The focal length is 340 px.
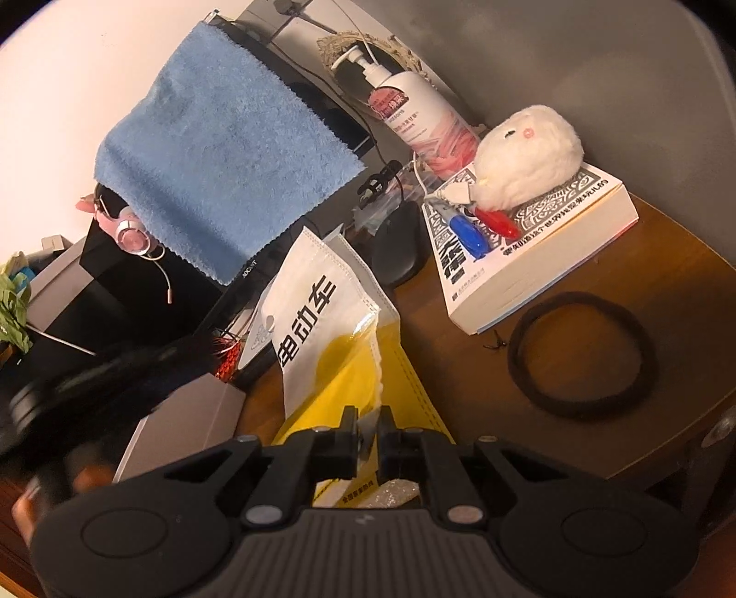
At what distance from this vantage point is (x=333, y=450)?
0.310 ft

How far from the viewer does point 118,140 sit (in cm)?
38.4

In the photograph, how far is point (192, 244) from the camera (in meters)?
0.480

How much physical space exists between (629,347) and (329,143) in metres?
0.451

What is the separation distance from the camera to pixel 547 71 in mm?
142

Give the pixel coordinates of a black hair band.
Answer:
[580, 354]

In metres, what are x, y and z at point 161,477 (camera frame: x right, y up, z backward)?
(-0.046, -0.032, -0.062)

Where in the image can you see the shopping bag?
(307, 318)

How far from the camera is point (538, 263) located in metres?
0.157

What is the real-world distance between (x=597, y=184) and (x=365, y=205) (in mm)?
394

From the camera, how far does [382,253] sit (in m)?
0.322

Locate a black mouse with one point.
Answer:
(400, 244)

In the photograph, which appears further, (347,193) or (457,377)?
(347,193)

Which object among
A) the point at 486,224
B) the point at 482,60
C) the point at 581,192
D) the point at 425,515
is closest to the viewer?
the point at 425,515

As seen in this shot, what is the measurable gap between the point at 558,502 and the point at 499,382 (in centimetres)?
10.7

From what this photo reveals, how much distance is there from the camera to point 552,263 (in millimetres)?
155

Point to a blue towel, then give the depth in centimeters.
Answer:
[221,152], 42.9 centimeters

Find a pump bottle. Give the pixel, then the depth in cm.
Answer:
(414,115), 29.8 cm

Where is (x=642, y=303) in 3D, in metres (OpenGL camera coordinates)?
(0.119, 0.014, -0.112)

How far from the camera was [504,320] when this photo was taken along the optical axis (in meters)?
0.178

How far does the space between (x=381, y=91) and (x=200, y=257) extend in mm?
365

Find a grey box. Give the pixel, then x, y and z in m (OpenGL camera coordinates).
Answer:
(184, 423), at (-0.224, -0.109, -0.370)

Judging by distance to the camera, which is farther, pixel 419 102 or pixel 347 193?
pixel 347 193
